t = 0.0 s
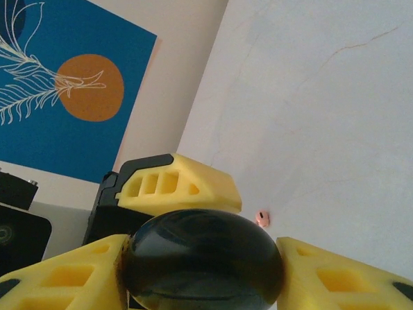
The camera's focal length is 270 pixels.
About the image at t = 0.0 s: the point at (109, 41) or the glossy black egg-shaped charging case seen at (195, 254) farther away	point at (109, 41)
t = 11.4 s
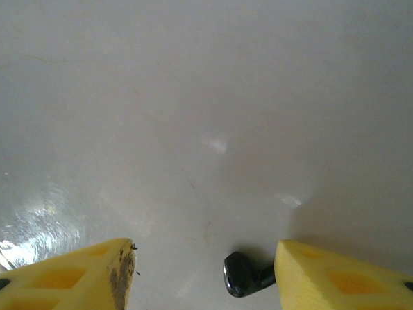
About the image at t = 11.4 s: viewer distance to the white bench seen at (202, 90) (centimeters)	9.5
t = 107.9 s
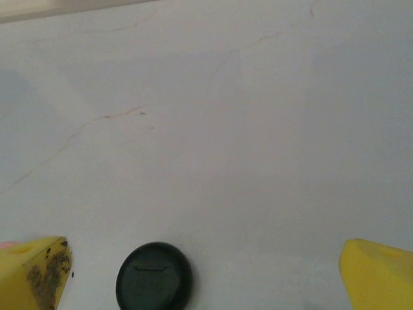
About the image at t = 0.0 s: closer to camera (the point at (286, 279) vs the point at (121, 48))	point at (286, 279)
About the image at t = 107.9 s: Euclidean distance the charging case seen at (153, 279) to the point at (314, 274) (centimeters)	9.7
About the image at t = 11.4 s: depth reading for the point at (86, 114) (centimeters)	13.3
